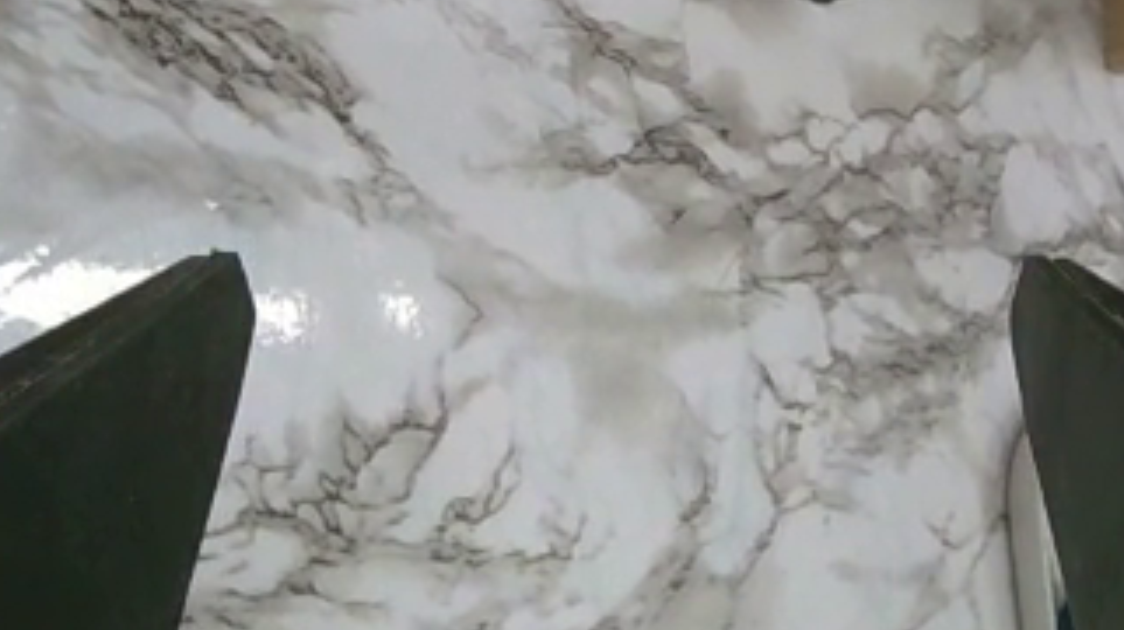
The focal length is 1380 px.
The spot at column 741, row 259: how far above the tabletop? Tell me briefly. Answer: Its height is 0 mm.
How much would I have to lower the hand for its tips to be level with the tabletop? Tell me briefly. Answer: I'd estimate 162 mm.
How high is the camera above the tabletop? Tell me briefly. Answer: The camera is at 262 mm.
